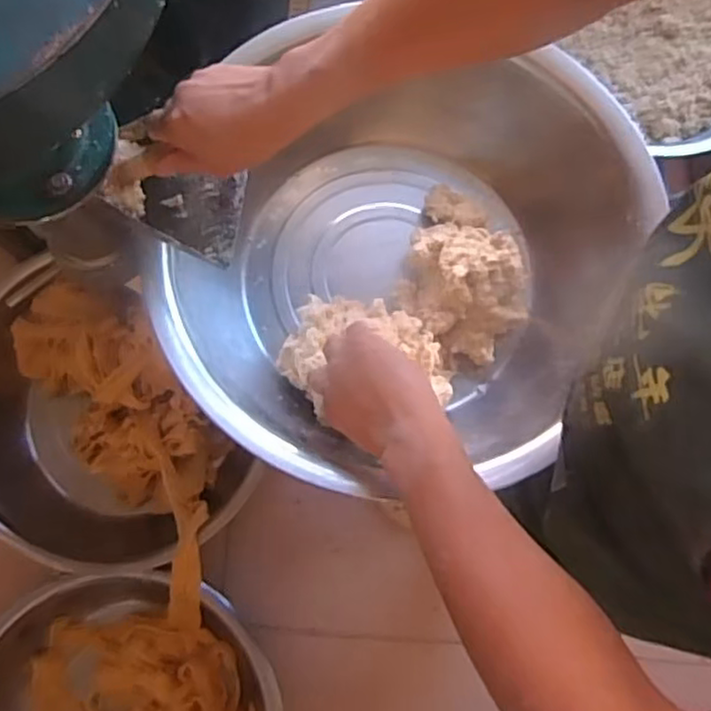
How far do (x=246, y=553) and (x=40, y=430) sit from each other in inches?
18.79

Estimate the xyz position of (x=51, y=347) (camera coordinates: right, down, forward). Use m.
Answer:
(-0.560, -0.016, 1.236)

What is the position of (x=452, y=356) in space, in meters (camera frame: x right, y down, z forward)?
(0.098, 0.000, 0.724)

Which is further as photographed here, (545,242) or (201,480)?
(201,480)

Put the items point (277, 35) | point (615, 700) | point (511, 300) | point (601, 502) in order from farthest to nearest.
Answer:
point (511, 300) > point (277, 35) > point (601, 502) > point (615, 700)

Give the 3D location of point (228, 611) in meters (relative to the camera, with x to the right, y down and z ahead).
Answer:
(-0.228, 0.449, 1.247)

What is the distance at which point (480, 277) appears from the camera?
67.9cm

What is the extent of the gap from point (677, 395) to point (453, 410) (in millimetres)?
364

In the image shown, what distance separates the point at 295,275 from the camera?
29.75 inches

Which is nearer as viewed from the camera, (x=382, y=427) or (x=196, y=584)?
(x=382, y=427)

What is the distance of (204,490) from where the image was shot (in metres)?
1.317

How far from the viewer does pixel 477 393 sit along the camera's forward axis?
2.374 feet

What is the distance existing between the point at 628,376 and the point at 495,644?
0.555ft

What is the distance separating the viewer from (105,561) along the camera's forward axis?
1.168 meters

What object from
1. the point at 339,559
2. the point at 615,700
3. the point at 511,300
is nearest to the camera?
the point at 615,700

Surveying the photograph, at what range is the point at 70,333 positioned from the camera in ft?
4.035

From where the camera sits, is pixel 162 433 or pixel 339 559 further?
pixel 339 559

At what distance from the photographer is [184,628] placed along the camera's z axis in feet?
4.129

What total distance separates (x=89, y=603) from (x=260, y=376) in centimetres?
81.0

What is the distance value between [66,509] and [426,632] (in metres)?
0.718

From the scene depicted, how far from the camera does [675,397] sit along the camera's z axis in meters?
0.362

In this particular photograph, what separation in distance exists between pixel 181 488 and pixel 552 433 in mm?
869

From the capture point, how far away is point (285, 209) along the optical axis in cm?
76.8
